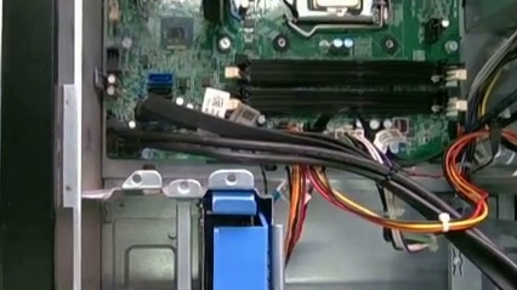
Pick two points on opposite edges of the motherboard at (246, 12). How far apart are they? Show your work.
Physical size: about 24.4 cm
Edges: (105, 9), (461, 18)
Size in the image = sqrt((461 - 105)^2 + (18 - 9)^2) = 356 px
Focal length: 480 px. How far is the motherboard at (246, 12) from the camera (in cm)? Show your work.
Depth = focal length * physical size / size in the image = 480 * 24.4 / 356 = 32.9 cm
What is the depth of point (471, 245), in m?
0.24
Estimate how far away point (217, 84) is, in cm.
32.2
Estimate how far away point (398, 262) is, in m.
0.34
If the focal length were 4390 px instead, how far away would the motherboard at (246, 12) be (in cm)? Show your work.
Depth = focal length * physical size / size in the image = 4390 * 24.4 / 356 = 300.9 cm
